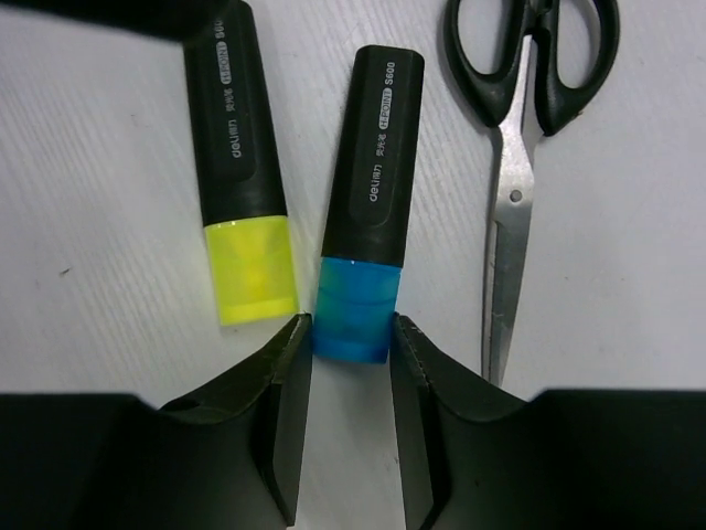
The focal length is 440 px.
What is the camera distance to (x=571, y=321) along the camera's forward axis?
0.16 m

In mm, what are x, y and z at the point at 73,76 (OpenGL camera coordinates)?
(-93, 63, -144)

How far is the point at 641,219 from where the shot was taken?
0.546 feet

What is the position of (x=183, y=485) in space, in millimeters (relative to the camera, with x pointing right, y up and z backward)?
(-17, -23, -44)

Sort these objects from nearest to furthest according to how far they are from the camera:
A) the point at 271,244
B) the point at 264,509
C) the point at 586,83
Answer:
the point at 264,509 → the point at 271,244 → the point at 586,83

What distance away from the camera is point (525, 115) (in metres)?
0.16

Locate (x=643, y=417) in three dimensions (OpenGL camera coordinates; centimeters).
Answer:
(2.2, -1.2, -3.2)

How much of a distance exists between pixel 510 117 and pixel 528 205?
0.106 ft

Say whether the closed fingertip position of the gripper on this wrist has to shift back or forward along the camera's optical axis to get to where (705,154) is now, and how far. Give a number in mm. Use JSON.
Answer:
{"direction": "forward", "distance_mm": 20}

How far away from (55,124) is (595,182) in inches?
7.63

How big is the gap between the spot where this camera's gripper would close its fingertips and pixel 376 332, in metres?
0.01

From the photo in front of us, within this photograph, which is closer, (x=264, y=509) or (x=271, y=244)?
(x=264, y=509)

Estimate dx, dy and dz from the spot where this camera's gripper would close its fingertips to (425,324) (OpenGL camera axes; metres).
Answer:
(0.027, -0.001, -0.008)

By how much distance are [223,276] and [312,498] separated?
0.279 feet

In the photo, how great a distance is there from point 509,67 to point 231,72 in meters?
0.10

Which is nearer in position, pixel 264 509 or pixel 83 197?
pixel 264 509

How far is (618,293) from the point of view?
0.17m

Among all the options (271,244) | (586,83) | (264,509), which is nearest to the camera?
(264,509)

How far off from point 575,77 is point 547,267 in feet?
0.24

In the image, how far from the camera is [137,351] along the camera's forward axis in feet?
0.48

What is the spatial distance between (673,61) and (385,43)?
0.11 m

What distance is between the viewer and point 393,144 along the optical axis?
0.466 ft

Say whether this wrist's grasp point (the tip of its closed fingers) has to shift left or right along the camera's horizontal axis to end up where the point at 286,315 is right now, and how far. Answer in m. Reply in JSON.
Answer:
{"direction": "left", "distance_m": 0.022}

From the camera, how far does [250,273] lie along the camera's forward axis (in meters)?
0.14

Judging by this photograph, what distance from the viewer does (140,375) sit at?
5.77 inches

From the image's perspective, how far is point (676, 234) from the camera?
0.551ft

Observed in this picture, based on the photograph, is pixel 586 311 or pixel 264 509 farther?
pixel 586 311
